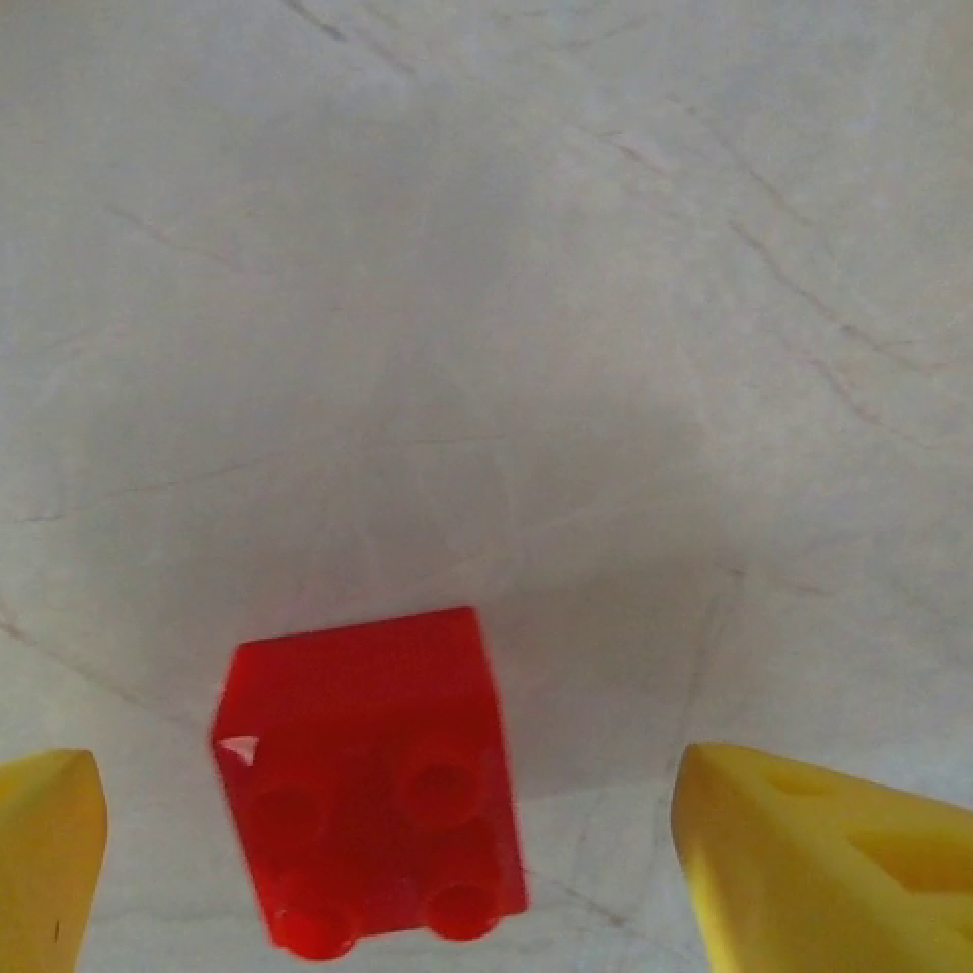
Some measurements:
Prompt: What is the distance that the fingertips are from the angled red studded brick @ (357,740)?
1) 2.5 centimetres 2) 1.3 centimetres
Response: 2

